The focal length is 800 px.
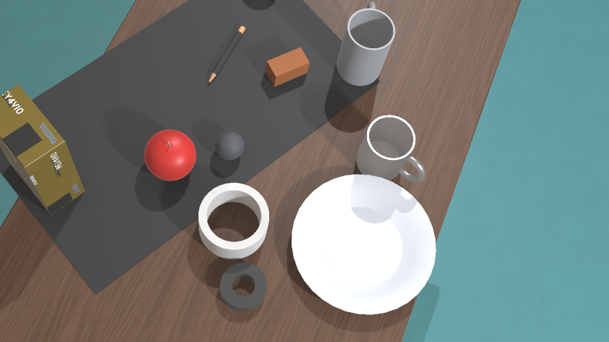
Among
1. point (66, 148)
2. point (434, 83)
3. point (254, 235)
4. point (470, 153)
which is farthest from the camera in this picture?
point (470, 153)

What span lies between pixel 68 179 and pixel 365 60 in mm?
460

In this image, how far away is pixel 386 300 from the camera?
1133mm

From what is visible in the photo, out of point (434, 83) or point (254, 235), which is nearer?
point (254, 235)

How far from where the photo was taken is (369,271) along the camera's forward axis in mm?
1159

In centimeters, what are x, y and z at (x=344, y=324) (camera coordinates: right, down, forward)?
(5.6, 21.5, 113.0)

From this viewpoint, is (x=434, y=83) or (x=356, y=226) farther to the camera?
(x=434, y=83)

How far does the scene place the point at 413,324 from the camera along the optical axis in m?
1.880

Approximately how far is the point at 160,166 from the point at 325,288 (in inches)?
11.34

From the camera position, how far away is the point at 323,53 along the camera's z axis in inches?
50.80

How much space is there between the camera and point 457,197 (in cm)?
201.5

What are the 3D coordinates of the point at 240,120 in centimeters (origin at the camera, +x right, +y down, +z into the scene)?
(-9.7, -7.7, 122.9)

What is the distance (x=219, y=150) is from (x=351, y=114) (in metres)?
0.223

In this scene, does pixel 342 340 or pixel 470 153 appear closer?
pixel 342 340

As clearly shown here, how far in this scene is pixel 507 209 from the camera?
6.621ft

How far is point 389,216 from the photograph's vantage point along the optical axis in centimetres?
119.3

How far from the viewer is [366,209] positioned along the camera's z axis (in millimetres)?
1195

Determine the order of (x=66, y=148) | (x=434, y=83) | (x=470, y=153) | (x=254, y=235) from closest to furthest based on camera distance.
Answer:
1. (x=66, y=148)
2. (x=254, y=235)
3. (x=434, y=83)
4. (x=470, y=153)

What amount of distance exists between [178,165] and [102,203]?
129mm

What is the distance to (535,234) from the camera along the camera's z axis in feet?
6.564

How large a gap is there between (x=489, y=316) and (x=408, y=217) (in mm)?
823

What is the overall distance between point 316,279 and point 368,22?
0.401 metres

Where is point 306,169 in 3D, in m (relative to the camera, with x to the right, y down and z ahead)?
(0.003, -0.003, 1.212)
